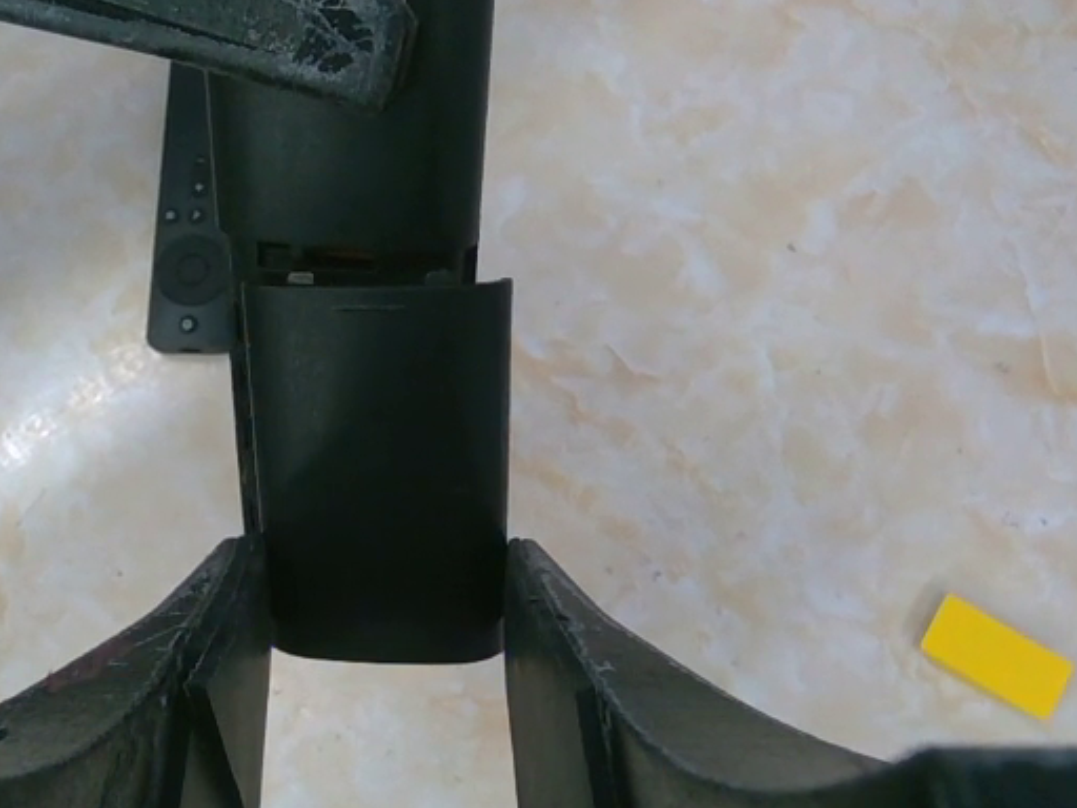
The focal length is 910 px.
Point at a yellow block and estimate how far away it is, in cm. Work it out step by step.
Pixel: (970, 644)
Endpoints: (932, 621), (1061, 695)
Span in pixels = √((1061 − 932)² + (695 − 621)²) = 149 px
Physical span ≈ 5.4 cm
Distance from the camera = focal length × physical span ÷ span in pixels = 910 × 5.4 ÷ 149 = 33.0 cm
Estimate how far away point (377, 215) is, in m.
0.12
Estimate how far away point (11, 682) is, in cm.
37.8
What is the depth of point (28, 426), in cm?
39.7
